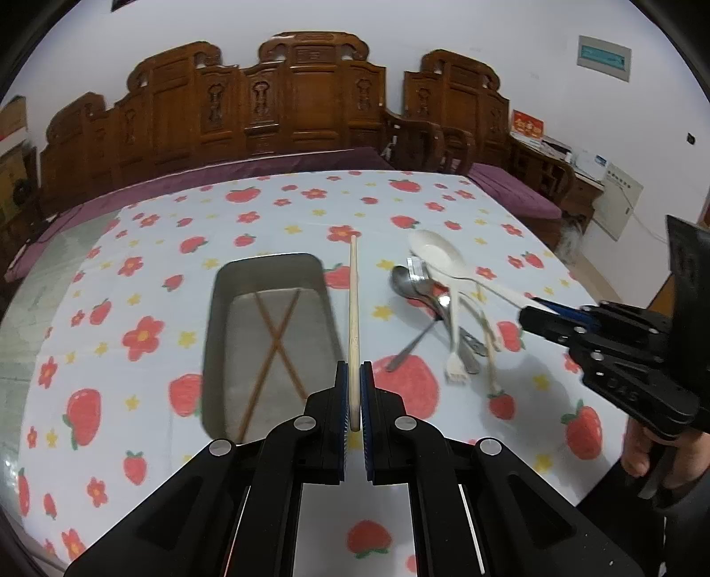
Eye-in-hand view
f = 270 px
(1) Estimate the real-world distance between pixel (144, 443) and pixel (280, 456).
Solution: 243 mm
(2) Is it the case that pixel (220, 460) is closer to the camera than pixel (296, 407)?
Solution: Yes
(3) Kindly provide the distance between pixel (136, 207) and pixel (296, 407).
Solution: 678 mm
(4) i need the depth for pixel (280, 456)
Solution: 65 mm
(5) Estimate how far from the lens pixel (136, 207) is.
Solution: 512 mm
(6) As seen in the photo, which lies farther from the camera: pixel (395, 476) or pixel (144, 443)?
Solution: Pixel (144, 443)
(7) Let me know the depth of pixel (475, 83).
Solution: 1047 mm
